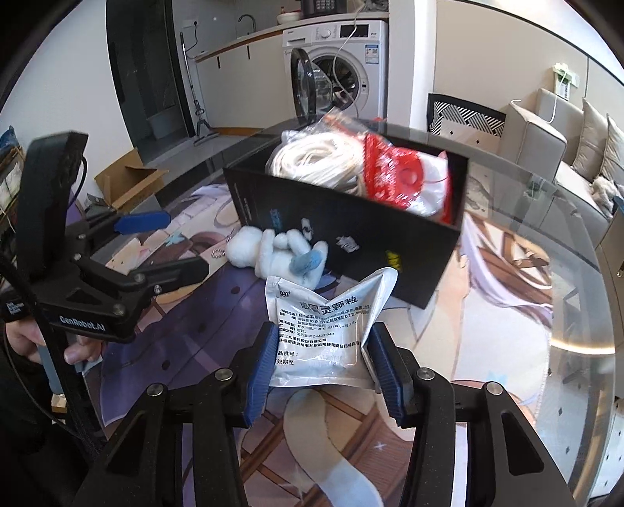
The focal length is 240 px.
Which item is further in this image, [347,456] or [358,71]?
[358,71]

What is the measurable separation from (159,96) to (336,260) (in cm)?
330.1

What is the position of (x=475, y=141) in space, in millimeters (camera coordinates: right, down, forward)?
(1075, -777, 1209)

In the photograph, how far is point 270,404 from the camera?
0.120m

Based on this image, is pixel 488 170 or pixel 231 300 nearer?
pixel 231 300

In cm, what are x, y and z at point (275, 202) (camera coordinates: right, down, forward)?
(-2.6, -3.7, 17.0)

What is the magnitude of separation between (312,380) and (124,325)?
9.7 cm

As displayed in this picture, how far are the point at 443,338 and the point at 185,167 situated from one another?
6.276ft

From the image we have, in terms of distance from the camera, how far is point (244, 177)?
0.170m

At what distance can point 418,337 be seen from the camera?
0.462ft

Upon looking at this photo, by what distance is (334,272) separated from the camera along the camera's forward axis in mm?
186

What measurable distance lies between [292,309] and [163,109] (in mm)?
3366

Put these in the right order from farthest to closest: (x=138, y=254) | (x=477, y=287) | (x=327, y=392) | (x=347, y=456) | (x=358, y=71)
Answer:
1. (x=358, y=71)
2. (x=138, y=254)
3. (x=477, y=287)
4. (x=327, y=392)
5. (x=347, y=456)

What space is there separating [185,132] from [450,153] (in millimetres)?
2879

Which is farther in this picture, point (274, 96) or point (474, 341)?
point (274, 96)

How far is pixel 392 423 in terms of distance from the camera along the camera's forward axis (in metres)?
0.105

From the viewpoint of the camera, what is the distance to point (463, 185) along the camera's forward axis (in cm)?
13.7

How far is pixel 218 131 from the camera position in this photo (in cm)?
200.7

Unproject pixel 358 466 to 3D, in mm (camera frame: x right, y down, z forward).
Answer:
(24, 114, 89)

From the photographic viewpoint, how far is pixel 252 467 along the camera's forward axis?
0.092 meters

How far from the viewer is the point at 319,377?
0.108m

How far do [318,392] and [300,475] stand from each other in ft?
0.175

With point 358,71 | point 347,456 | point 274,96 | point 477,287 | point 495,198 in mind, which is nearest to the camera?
point 347,456
